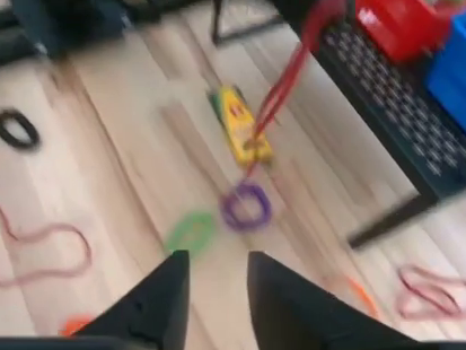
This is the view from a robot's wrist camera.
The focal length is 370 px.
- Does the red basket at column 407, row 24 lie on the left-hand or right-hand side of the gripper?
- Right.
- From the fingertips, how far forward (along the gripper axis) is the red basket? Spell it out.
- Nineteen centimetres.
